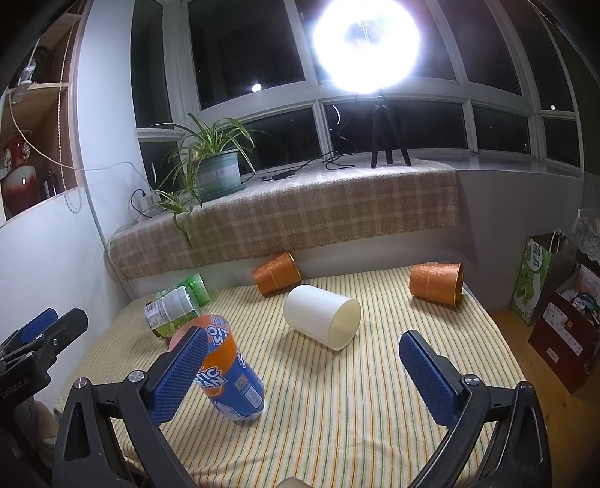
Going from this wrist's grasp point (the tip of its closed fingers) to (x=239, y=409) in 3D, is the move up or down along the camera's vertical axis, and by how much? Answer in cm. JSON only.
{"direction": "down", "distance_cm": 12.1}

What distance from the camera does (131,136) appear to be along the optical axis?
607 millimetres

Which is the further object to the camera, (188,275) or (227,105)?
(227,105)

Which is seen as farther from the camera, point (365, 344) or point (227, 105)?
point (227, 105)

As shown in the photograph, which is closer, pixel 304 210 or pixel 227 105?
pixel 304 210

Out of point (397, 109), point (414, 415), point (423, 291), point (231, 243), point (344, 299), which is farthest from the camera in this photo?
point (397, 109)

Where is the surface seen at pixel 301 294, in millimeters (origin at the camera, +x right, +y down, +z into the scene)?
(0, 47, 322)

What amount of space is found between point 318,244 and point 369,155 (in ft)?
2.276

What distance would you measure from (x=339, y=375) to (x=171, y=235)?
46.9 centimetres

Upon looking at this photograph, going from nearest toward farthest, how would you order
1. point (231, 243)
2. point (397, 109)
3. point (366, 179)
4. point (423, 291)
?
1. point (423, 291)
2. point (366, 179)
3. point (231, 243)
4. point (397, 109)

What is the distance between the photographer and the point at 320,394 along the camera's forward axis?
243 mm

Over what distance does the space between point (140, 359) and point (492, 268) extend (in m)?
0.859

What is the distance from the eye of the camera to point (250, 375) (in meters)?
0.217

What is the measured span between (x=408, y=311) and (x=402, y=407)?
6.66 inches

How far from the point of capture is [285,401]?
0.243 m

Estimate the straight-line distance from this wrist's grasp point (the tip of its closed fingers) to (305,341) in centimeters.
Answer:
21.9

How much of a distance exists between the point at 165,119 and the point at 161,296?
1093 mm

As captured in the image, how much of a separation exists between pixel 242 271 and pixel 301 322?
0.257 m

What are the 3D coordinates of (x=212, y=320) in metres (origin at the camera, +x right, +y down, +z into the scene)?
(-0.087, 0.058, 0.210)

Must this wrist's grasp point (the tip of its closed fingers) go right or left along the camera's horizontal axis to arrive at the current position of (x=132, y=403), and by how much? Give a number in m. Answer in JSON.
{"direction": "left", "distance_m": 0.053}

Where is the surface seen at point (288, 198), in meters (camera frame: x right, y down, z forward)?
(-0.025, -0.121, 0.436)

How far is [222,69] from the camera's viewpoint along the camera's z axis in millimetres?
888

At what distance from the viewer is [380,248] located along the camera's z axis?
47.1 centimetres

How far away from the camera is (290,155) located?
1126 mm

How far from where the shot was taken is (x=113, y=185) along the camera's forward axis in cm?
54.8

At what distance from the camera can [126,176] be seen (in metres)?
0.606

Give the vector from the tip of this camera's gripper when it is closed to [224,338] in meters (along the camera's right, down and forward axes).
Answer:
(-0.068, 0.031, 0.057)
